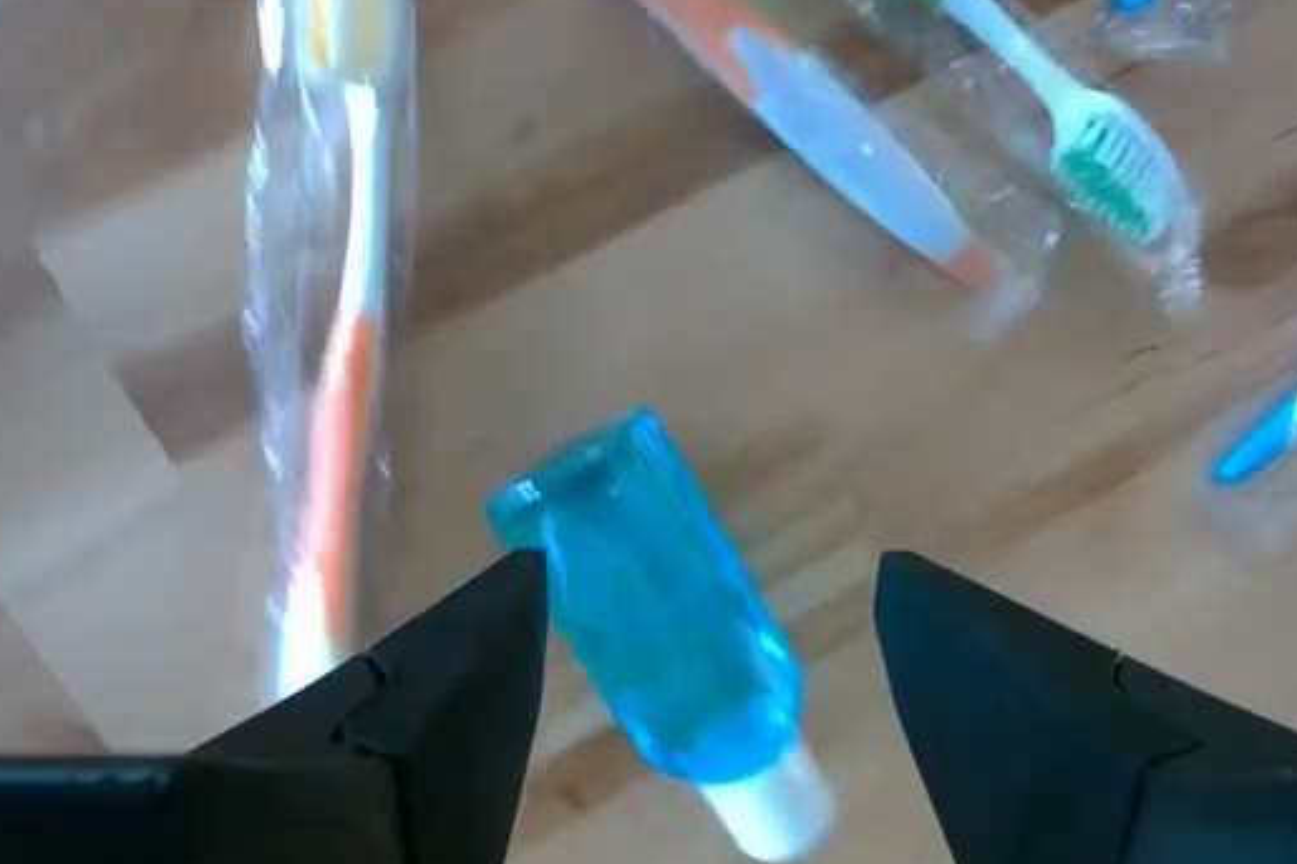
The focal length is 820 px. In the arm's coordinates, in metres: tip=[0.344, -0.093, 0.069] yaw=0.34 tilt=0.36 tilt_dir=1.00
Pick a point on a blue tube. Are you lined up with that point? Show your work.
Blue tube: pixel (666, 633)
Where the gripper would land: (624, 523)
Offset right in the image ~ 0.006 m
Offset up in the image ~ -0.021 m
Image right, in the arm's axes = (cos(yaw), sin(yaw)) = (cos(0.34), sin(0.34)) = (0.943, 0.333)
Image up, in the arm's axes = (-sin(yaw), cos(yaw)) = (-0.333, 0.943)
Move = offset right * image right + offset up * image up = 0.006 * (0.943, 0.333) + (-0.021) * (-0.333, 0.943) = (0.013, -0.018) m
Goal = tip + move = (0.344, -0.093) + (0.013, -0.018) = (0.357, -0.111) m
Length of the move = sqrt(0.013**2 + (-0.018)**2) = 0.022 m
Lined up (within 0.02 m)? 0.022 >= 0.02, so no
